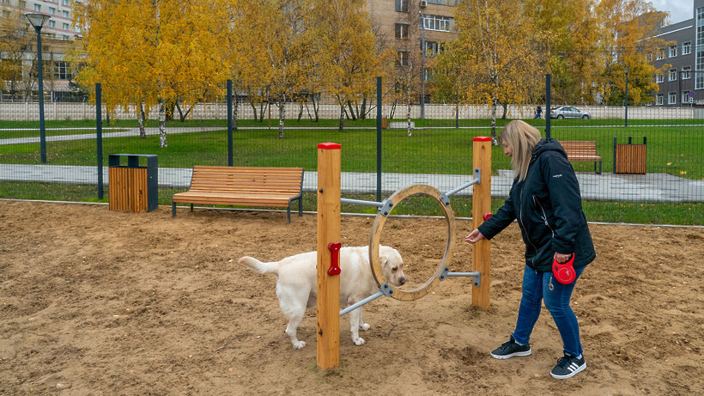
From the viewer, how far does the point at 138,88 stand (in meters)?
22.5

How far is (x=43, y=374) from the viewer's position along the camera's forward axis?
4.43 m

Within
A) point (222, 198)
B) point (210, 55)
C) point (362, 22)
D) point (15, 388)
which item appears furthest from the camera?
point (362, 22)

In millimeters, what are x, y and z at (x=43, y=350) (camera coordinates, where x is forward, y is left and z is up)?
(4836, 2393, -1185)

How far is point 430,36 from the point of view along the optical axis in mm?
64750

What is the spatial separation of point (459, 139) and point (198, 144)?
698 cm

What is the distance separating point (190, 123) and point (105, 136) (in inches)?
343

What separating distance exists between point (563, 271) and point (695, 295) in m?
2.92

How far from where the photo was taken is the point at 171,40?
23266 mm

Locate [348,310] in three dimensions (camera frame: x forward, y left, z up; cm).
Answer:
(463, 2, -83)

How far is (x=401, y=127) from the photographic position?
733 inches

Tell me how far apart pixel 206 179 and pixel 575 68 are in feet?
151

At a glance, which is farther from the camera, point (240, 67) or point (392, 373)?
point (240, 67)

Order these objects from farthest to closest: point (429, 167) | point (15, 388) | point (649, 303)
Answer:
point (429, 167) > point (649, 303) > point (15, 388)

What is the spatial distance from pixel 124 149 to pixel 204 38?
5.46 meters

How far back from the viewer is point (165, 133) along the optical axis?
2259cm

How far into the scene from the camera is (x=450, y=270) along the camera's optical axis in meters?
7.00

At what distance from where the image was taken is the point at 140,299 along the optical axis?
6105 mm

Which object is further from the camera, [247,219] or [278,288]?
[247,219]

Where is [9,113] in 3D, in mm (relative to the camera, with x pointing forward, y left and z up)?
(28016, 15369, 3779)

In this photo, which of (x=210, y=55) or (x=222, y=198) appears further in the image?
(x=210, y=55)

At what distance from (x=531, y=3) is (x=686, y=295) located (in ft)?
140

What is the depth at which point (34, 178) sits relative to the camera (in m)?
15.0
